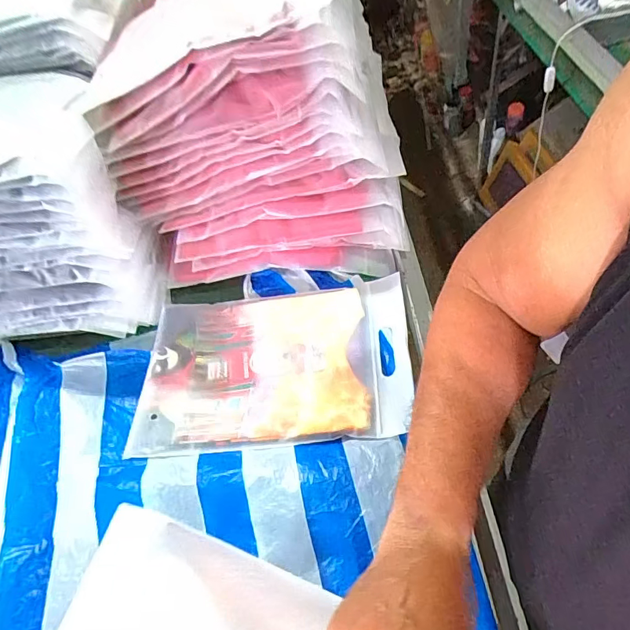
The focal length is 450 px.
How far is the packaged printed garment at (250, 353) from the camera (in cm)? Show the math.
Endpoints: (138, 398), (413, 376)
Physical span ≈ 37.9 cm
Apparent span = sqrt((413 - 138)^2 + (398 - 376)^2) = 276 px
Depth = focal length * physical span / apparent span = 450 * 37.9 / 276 = 61.8 cm
